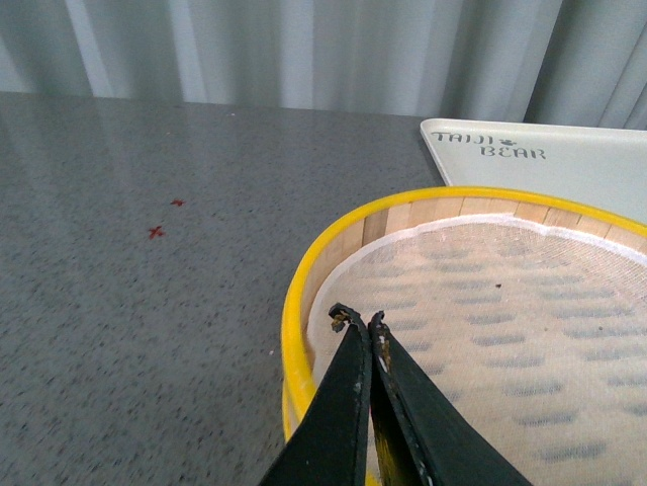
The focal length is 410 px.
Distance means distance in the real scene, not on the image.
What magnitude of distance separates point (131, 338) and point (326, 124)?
0.418m

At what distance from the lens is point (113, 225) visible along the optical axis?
32.0cm

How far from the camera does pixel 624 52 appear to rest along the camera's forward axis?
0.512 metres

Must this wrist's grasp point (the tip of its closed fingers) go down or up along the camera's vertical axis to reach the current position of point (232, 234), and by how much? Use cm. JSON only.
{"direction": "up", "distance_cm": 3.3}

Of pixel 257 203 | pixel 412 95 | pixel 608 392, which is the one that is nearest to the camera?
pixel 608 392

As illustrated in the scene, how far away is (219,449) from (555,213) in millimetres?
226

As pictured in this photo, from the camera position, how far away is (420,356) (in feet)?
0.607

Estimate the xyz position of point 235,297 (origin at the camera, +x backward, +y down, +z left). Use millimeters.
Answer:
(-255, 31, 56)

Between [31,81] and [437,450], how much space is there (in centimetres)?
76.8

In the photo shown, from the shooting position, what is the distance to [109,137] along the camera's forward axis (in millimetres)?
486

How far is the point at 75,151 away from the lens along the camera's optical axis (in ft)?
1.459

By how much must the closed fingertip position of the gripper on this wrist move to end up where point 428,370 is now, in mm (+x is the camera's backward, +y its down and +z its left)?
(-77, 32, -38)

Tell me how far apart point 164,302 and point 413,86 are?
0.464 metres

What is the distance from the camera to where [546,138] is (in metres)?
0.537

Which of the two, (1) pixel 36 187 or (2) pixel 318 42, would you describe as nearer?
(1) pixel 36 187

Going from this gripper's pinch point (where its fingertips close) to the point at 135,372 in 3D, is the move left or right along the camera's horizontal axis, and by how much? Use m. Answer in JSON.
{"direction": "left", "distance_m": 0.105}

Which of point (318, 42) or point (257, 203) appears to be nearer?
point (257, 203)

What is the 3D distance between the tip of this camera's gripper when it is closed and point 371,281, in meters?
0.123

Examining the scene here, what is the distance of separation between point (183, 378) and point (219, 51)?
496 mm

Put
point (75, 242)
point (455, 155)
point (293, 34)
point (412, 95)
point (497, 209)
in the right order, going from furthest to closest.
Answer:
point (412, 95) → point (293, 34) → point (455, 155) → point (75, 242) → point (497, 209)

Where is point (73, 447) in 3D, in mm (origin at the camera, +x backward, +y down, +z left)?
(-172, 85, 108)

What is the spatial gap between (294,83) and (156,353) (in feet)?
1.533

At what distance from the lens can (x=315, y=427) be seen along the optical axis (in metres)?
0.065

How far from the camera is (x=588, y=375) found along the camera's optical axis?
0.181 meters

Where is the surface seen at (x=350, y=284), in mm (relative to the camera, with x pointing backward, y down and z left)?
(-214, 19, -14)

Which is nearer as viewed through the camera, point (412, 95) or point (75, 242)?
point (75, 242)

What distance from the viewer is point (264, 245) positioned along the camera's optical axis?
30.4cm
